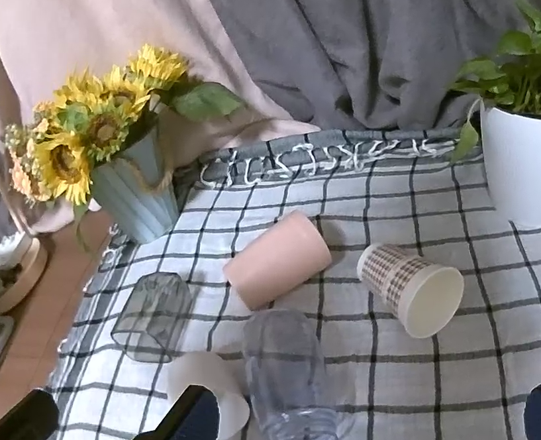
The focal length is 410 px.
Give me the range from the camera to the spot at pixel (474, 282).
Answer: 39.0 cm.
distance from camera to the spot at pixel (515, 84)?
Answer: 36.5 cm.
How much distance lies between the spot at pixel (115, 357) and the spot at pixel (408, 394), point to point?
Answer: 34.7 cm.
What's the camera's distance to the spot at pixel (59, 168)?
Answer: 47.9 cm.
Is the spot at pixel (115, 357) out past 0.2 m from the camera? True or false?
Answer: True.
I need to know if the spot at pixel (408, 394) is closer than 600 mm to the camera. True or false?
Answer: True.
